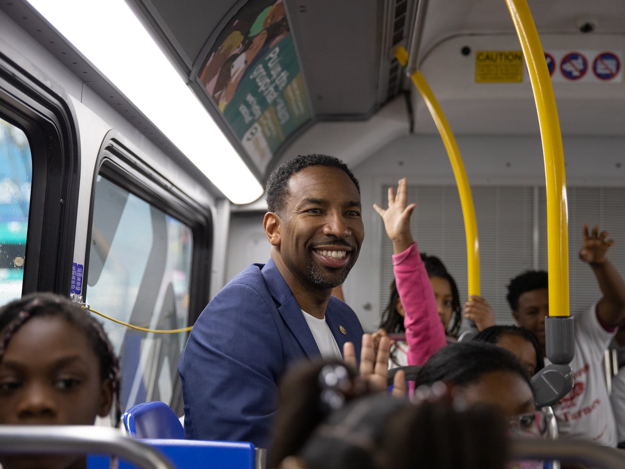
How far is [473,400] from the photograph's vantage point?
124 cm

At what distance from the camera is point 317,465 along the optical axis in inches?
21.8

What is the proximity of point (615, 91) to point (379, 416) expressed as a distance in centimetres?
379

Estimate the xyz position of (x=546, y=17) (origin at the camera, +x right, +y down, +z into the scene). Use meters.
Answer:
(1.36, -1.26, 3.55)

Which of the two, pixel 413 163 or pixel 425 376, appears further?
pixel 413 163

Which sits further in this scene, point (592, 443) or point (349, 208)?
point (349, 208)

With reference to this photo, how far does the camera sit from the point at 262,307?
181 cm

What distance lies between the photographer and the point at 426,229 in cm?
450

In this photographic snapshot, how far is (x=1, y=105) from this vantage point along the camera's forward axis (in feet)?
5.93

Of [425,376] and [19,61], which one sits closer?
[425,376]

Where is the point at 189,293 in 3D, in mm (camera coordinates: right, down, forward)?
(-832, 400, 4147)

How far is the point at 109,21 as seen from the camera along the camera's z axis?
5.81ft

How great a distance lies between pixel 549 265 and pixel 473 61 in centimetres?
245

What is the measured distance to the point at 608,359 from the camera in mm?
3939

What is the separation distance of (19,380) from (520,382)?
0.98 meters

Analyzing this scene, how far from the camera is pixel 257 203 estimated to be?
13.9 feet

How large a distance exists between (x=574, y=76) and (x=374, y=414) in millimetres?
3701

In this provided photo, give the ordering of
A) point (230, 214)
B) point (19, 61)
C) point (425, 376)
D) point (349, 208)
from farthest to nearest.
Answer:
point (230, 214) → point (349, 208) → point (19, 61) → point (425, 376)

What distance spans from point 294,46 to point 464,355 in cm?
233

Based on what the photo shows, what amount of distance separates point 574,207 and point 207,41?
3190 millimetres

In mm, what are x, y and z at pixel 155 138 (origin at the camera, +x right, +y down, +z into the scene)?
(-731, -449, 2867)

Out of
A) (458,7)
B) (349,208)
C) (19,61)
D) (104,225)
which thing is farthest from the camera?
(458,7)

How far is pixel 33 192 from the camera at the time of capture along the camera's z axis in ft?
6.74
